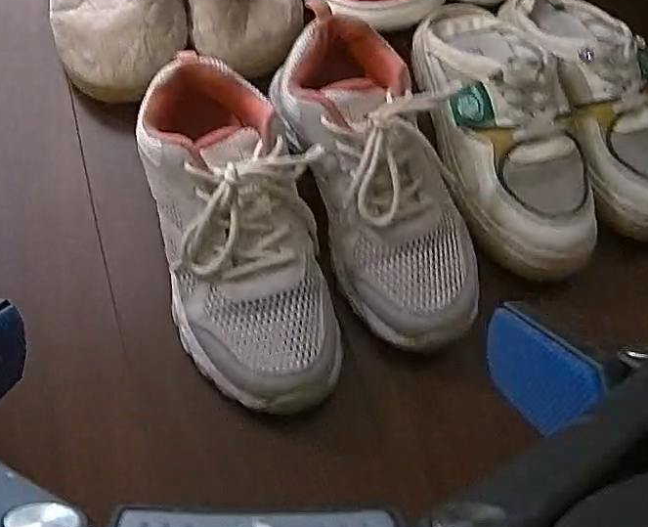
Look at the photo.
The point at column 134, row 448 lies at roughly 450mm from the camera.
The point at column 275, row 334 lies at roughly 438mm from the camera.
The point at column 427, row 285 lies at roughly 457mm from the camera.
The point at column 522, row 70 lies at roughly 486mm from the camera.
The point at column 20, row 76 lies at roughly 570mm from the camera.
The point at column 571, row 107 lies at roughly 514mm from the camera.
